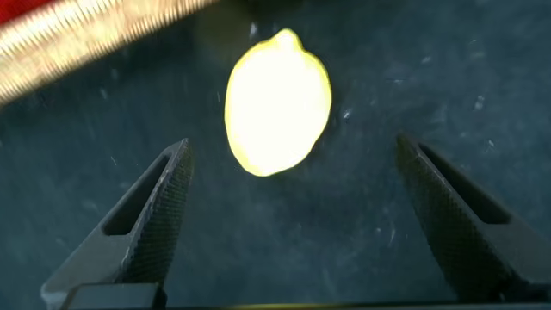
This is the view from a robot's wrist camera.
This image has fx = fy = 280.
Q: Compared to 54 millimeters, is the lemon wider? Reply YES or NO.
A: YES
